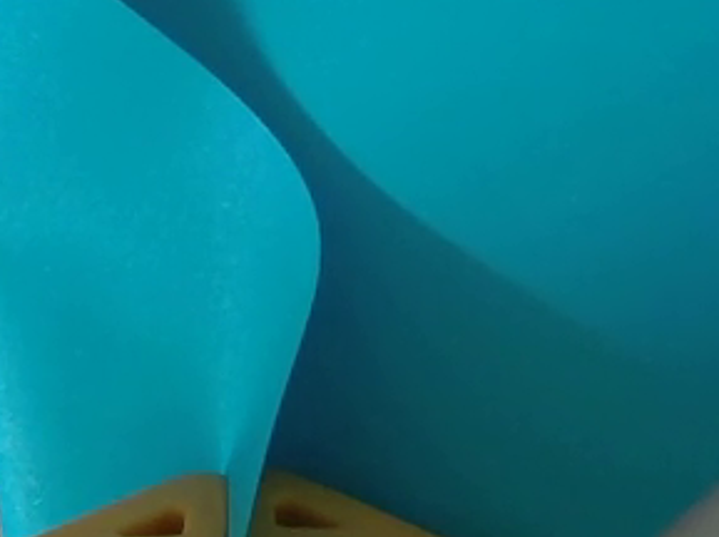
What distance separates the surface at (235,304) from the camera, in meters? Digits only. 0.093
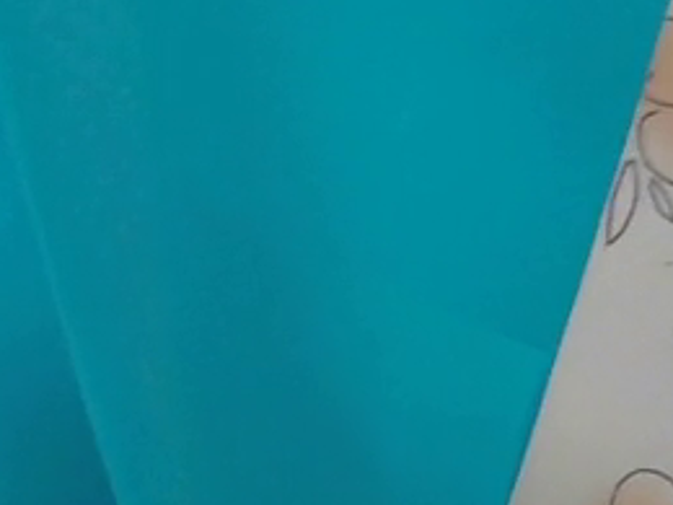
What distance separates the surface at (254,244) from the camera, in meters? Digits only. 0.110
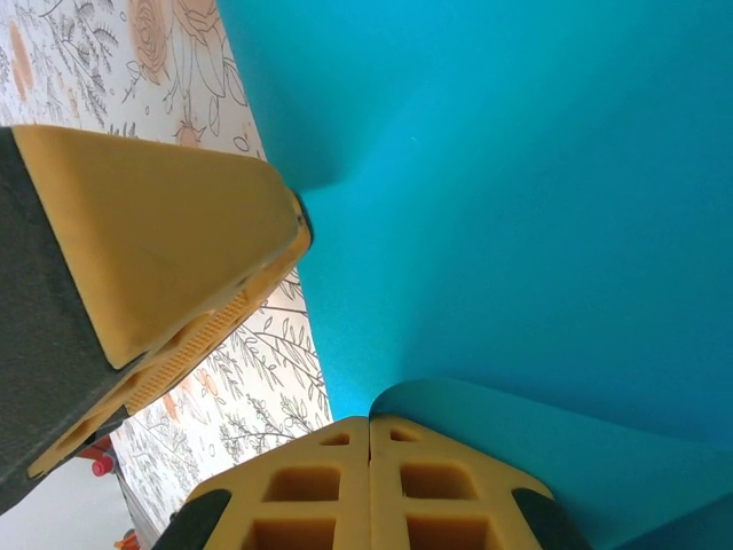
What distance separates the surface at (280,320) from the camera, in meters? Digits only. 0.128
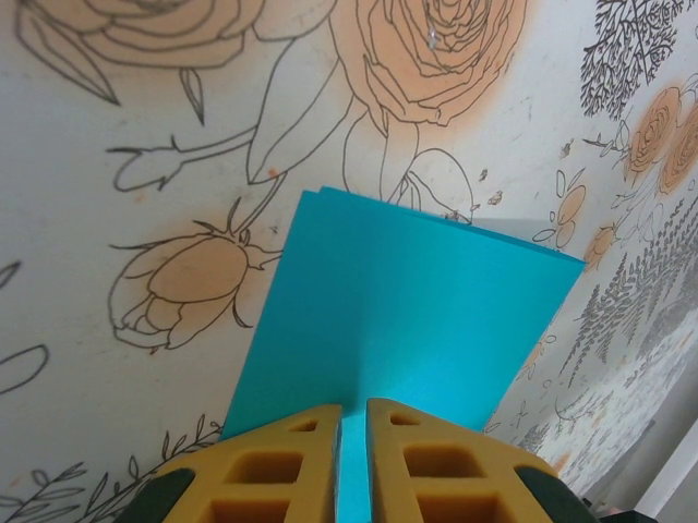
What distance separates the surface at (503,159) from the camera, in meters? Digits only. 0.089
